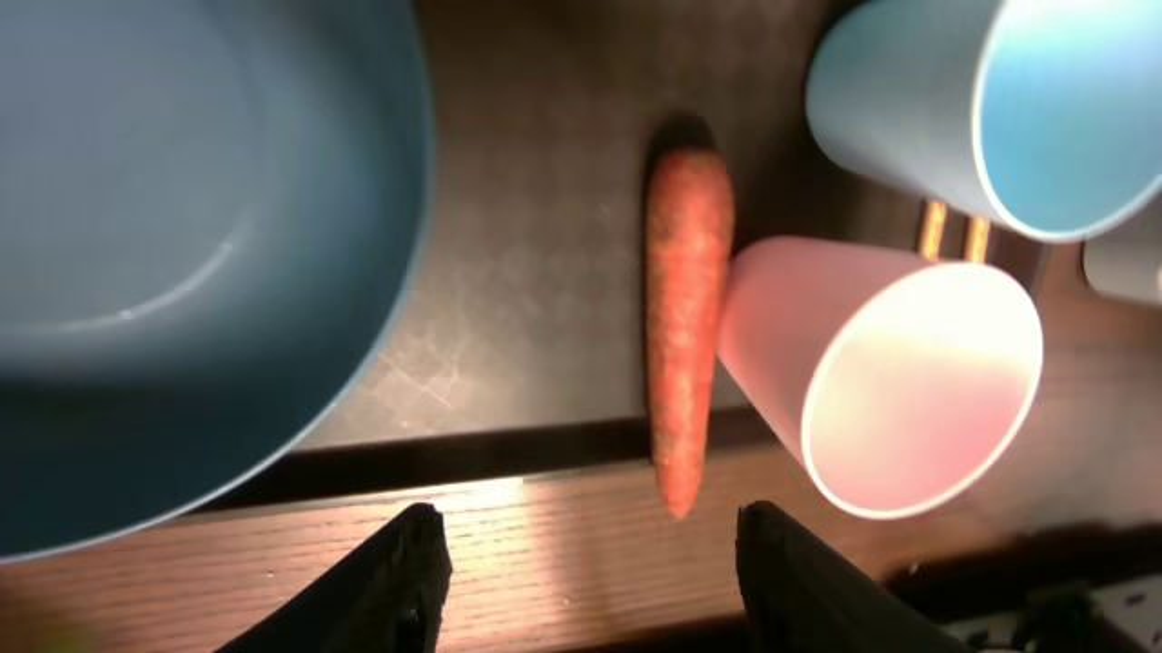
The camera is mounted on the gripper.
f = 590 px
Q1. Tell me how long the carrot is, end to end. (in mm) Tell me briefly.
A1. Looks like 130 mm.

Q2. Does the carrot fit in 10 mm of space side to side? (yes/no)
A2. No.

